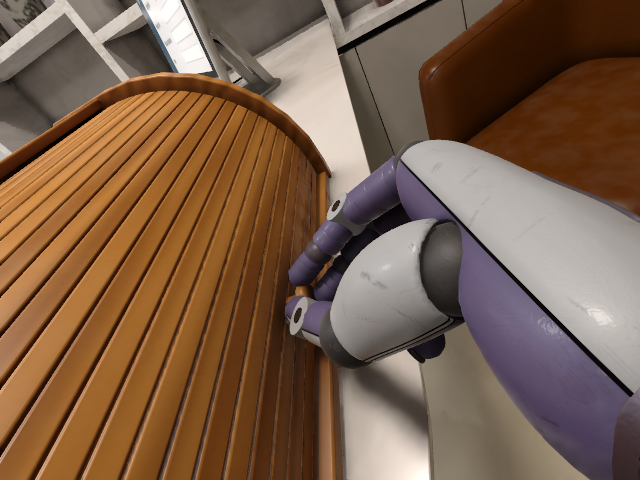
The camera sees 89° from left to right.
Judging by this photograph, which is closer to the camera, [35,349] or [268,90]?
[35,349]

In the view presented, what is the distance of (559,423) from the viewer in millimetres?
53

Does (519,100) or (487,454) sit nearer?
(487,454)

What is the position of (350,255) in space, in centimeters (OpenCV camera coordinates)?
(1.7, 0.9, 18.5)

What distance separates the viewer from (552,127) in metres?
0.70

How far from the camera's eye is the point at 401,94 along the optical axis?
1.28 meters

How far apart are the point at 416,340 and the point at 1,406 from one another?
0.12 m

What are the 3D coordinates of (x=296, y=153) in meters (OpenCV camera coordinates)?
(-0.024, -0.087, 0.329)

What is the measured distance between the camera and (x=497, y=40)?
0.77 meters

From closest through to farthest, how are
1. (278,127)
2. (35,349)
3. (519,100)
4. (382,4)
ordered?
1. (35,349)
2. (278,127)
3. (519,100)
4. (382,4)

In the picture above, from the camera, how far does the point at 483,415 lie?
787mm

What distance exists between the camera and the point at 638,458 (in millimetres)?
43

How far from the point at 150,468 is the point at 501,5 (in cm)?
104.5

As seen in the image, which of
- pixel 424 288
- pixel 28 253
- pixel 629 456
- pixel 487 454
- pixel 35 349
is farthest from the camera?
pixel 487 454

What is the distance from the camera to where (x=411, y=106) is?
131.2 centimetres

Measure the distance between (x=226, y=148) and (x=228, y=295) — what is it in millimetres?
133

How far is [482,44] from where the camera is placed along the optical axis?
75.7cm

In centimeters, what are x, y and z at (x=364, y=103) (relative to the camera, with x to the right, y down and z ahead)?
(17.7, -54.4, 130.6)

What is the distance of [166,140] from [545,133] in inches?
30.18

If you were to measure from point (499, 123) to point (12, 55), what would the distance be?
1.68 metres

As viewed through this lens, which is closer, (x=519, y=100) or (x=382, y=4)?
(x=519, y=100)

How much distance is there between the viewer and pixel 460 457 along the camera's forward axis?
0.75m

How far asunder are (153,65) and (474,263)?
67.88 inches
